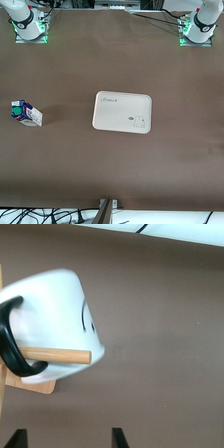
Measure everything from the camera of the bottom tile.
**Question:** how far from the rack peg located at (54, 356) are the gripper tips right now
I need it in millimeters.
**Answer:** 65 mm.

